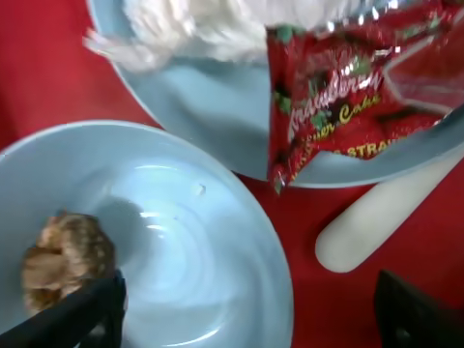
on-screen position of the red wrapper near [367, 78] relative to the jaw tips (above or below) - Above.
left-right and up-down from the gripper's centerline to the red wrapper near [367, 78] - 44 mm right and 53 mm up.
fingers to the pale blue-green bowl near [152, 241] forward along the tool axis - 47 mm.
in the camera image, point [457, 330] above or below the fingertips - Below.
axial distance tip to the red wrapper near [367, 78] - 51 mm.
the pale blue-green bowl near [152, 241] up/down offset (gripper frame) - 20 mm down.
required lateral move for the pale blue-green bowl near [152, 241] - Left.
